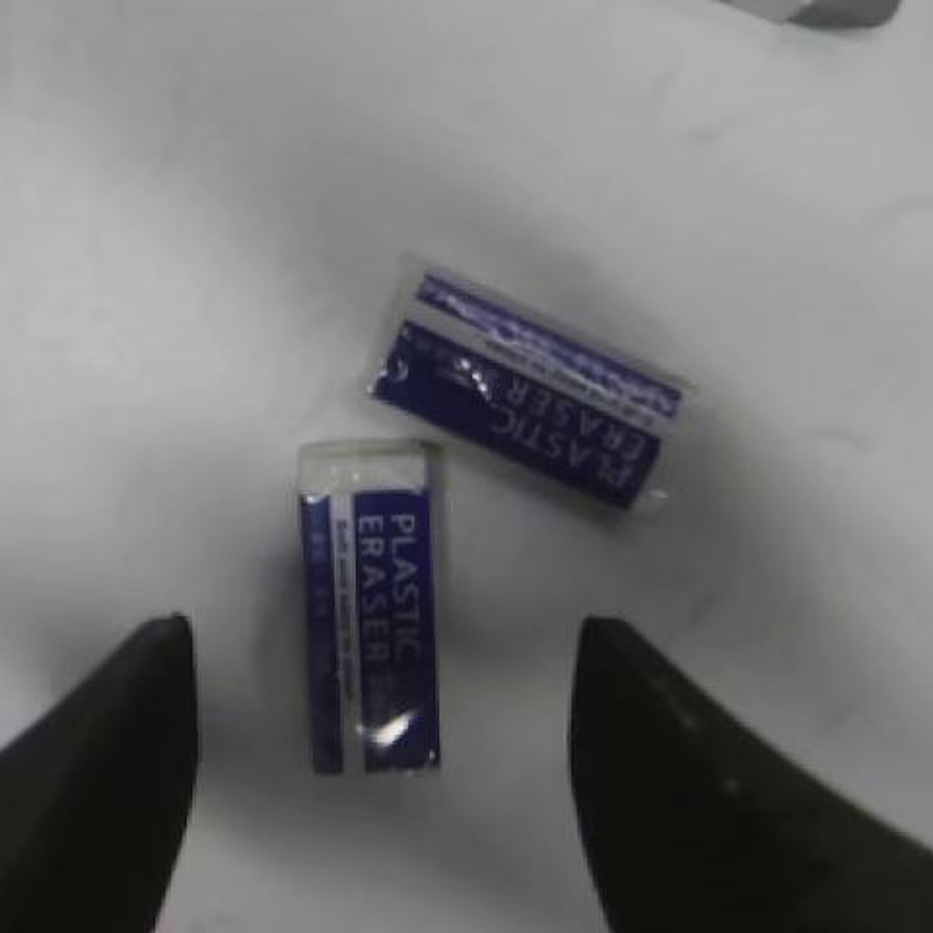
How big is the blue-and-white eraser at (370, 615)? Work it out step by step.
Real size ≈ 5.1 cm
Edge pixels: (365, 444), (376, 772)
Apparent size = √((376 − 365)² + (772 − 444)²) = 328 px
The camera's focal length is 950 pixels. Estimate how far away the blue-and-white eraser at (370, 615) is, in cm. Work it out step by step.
Depth = focal length × real size / apparent size = 950 × 5.1 / 328 = 14.8 cm
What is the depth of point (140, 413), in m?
0.15
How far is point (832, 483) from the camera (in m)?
0.16
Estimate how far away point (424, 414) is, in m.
0.15
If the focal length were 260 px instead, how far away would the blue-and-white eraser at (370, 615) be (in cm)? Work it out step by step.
Depth = focal length × real size / apparent size = 260 × 5.1 / 328 = 4.0 cm
